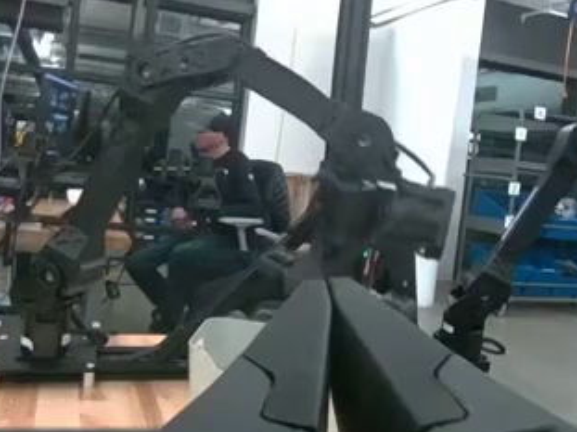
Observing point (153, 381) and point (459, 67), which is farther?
point (459, 67)

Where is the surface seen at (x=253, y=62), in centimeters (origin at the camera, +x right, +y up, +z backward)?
(-3.9, 17.0, -65.4)

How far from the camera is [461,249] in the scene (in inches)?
186.89

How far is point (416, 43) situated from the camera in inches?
171.68

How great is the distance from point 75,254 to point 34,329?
0.109 meters

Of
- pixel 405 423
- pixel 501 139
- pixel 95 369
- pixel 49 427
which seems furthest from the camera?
pixel 501 139

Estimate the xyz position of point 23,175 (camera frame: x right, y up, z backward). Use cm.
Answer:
(-89.9, 13.9, -200.8)

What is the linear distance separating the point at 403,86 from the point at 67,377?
401.6 cm

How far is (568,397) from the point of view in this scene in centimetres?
308.7

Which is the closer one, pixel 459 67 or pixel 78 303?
pixel 78 303

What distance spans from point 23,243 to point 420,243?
5.185 feet

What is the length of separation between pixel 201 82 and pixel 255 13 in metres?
4.200

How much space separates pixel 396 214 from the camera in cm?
63.0

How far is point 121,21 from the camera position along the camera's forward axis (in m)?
4.365

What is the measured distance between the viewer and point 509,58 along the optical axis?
5048mm

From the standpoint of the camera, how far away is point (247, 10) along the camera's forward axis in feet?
15.338

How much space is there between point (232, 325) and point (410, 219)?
0.937ft

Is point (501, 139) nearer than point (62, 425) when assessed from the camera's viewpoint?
No

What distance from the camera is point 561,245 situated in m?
4.893

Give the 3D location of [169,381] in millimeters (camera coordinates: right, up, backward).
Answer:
(-154, -213, -786)

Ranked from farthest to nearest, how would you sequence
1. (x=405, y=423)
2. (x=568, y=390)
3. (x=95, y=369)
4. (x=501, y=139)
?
(x=501, y=139), (x=568, y=390), (x=95, y=369), (x=405, y=423)

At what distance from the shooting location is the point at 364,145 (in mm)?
626

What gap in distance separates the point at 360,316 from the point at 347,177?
1.820 ft
